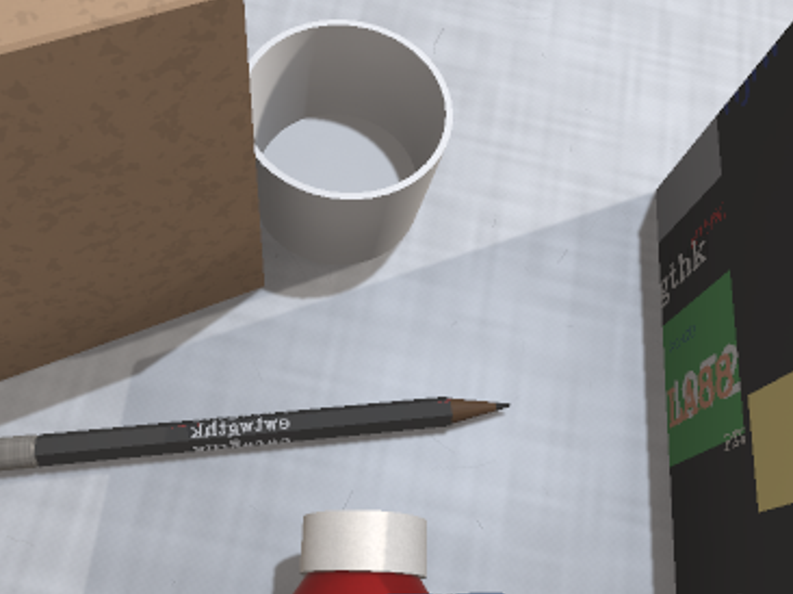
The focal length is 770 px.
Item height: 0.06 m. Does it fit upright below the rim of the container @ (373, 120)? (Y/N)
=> N.
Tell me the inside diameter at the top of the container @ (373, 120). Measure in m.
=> 0.06 m.
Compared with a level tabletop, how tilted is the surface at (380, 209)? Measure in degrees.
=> 87 deg.
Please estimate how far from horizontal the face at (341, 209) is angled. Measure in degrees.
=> 88 deg.
